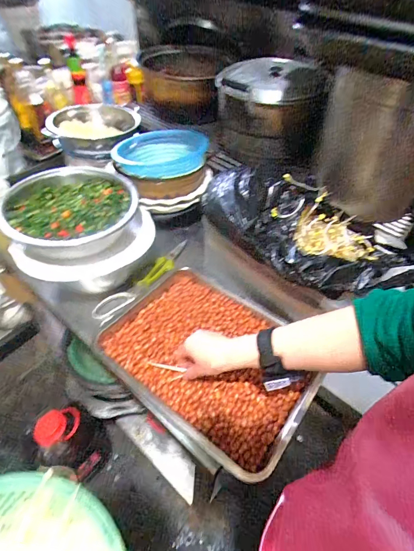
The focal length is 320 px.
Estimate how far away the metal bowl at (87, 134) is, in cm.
99.4
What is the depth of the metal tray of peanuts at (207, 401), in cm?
61.7
